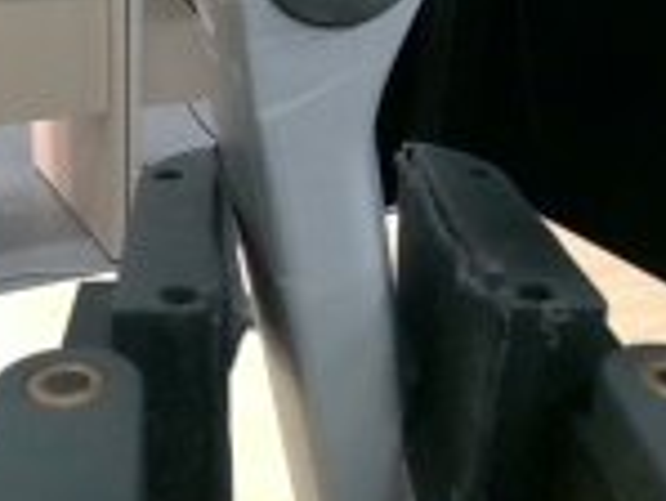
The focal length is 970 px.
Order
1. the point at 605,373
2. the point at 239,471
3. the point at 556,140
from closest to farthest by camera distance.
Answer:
the point at 605,373, the point at 239,471, the point at 556,140

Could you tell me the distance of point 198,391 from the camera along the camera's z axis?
7.8 cm

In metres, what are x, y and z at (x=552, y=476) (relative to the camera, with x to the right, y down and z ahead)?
(0.018, 0.018, 0.084)

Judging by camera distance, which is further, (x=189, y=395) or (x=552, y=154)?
(x=552, y=154)

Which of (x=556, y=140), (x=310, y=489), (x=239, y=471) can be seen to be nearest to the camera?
(x=310, y=489)

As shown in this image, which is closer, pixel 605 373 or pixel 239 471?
pixel 605 373

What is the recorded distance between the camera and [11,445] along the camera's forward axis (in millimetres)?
63

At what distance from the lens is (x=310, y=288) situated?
86mm

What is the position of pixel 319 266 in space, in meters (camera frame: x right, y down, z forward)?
(-0.001, 0.001, 0.085)

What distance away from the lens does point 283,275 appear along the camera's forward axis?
0.086 meters

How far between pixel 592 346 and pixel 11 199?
225.0cm

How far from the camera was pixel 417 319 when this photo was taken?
0.314 ft

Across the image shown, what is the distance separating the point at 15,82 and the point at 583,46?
96.4cm

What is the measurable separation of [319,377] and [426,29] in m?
1.580

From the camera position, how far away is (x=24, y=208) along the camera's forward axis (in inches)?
84.56

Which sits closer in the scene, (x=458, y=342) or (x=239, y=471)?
(x=458, y=342)

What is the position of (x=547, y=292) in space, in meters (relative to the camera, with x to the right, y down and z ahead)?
(0.017, 0.003, 0.080)

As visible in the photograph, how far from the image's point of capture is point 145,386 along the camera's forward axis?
77 mm

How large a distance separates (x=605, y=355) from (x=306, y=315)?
25 mm

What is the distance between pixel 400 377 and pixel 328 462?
11mm

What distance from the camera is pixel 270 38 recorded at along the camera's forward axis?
2.95 inches

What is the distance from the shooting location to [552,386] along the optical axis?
0.080m

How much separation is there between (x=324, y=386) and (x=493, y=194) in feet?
0.084
